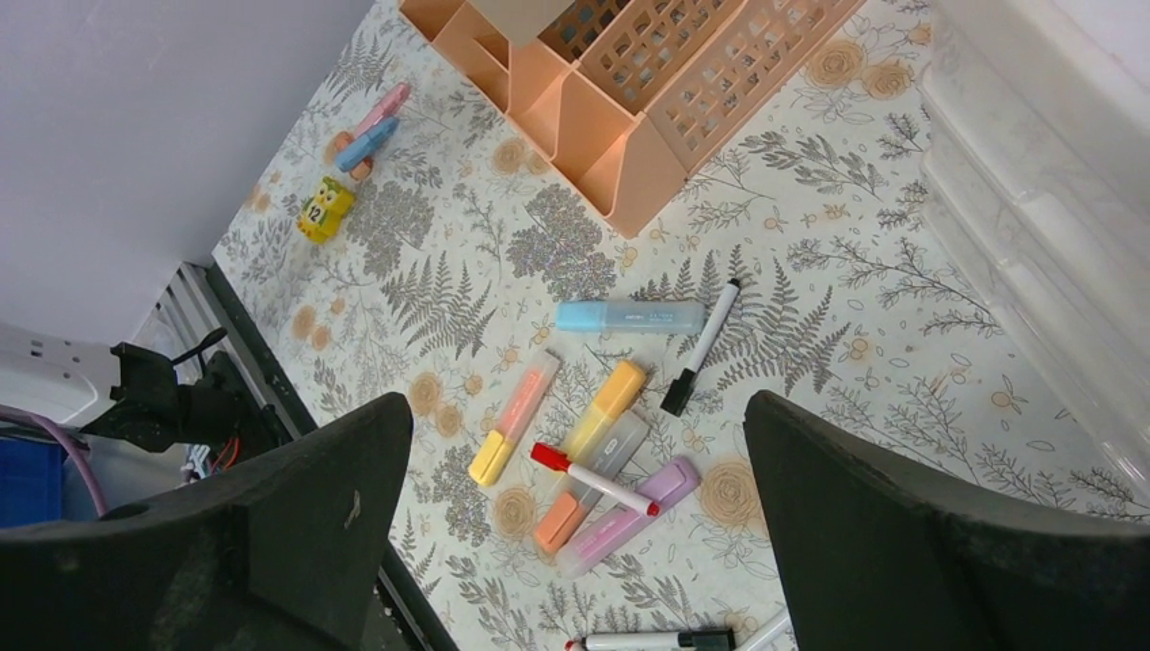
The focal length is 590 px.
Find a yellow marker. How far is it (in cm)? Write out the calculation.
Position in the image: (616, 393)
Edges: (571, 459), (637, 366)
Size in the image = √((637 − 571)² + (459 − 366)²) = 114 px
Physical size ≈ 8.4 cm
Depth = focal length × physical size ÷ size in the image = 590 × 8.4 ÷ 114 = 43.5 cm
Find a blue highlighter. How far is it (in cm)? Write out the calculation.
Position in the image: (365, 145)
Edges: (338, 166), (397, 121)
Size in the image = √((397 − 338)² + (166 − 121)²) = 74 px
Physical size ≈ 8.3 cm
Depth = focal length × physical size ÷ size in the image = 590 × 8.3 ÷ 74 = 66.2 cm
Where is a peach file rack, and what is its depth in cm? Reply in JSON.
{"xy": [640, 80], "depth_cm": 47.6}
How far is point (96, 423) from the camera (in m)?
0.533
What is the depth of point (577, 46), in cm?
51.8
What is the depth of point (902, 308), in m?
0.360
